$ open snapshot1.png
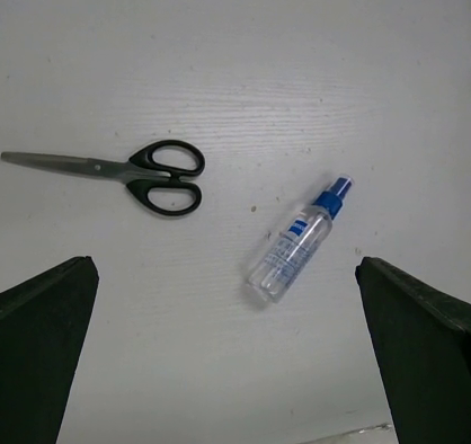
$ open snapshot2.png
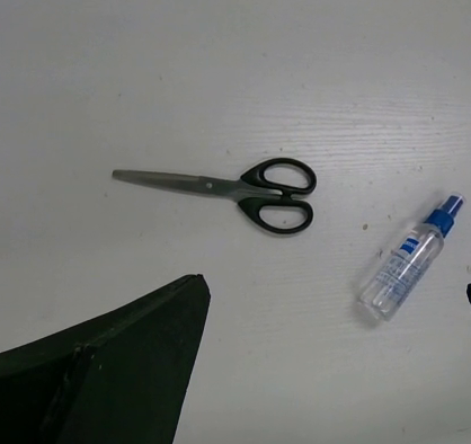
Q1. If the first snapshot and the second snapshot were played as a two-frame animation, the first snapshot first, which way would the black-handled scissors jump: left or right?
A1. right

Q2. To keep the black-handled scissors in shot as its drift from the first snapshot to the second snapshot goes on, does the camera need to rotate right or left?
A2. right

